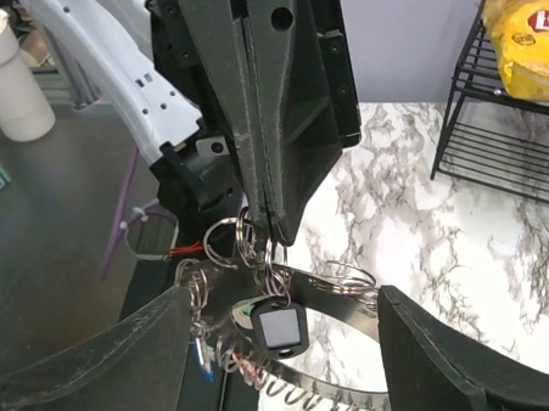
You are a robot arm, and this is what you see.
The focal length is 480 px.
Q: Tell me how far it is between point <358, 35> and point <527, 129>. Measure in cm.
A: 27.5
Q: Say the depth of point <442, 196>. Measure in cm.
A: 60.2
Q: Quick one: point <192, 371> or point <527, 129>, which is farther out from the camera?
A: point <527, 129>
Q: What's the camera-distance offset of point <110, 245> beyond point <106, 85>, in cm?
A: 11.6
Q: What depth does the camera see point <358, 35> at, in cm?
A: 69.3
Q: distance from point <442, 196> to point <106, 85>, in cm?
A: 41.0
